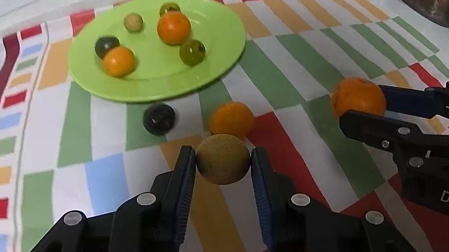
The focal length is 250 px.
Q1. From the camera's view, the space between the tan round fruit near column 222, row 156 and the orange near column 359, row 94 lies on which side of the orange near column 359, row 94, left or right?
[1] left
[2] right
A1. 1

Q2. To retreat from the orange near column 359, row 94, should a gripper at the image's centre head right or left in the picture?
[1] right
[2] left
A2. 2

